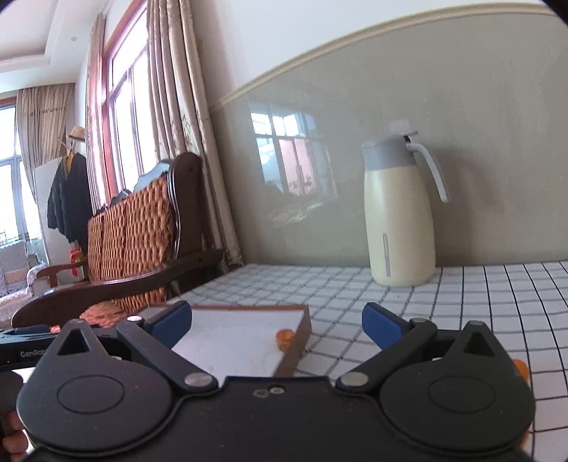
Query: How far into the scene is the checked worktop seen at column 461, row 302, counting from the camera? Measure in millimetres. Answer in a sentence.
Result: I'd estimate 331 millimeters.
Query: I'd like the distance from the camera to the spot at column 356, row 330. Measure in millimetres. Tell me briefly.
Result: Around 350 millimeters.
Query: Which is farther away in this picture, the spot at column 81, row 236 or the spot at column 282, row 31? Answer in a sentence.
Result: It would be the spot at column 81, row 236.
Query: Is the spot at column 297, row 97 farther from the camera than the spot at column 499, row 156?
Result: Yes.
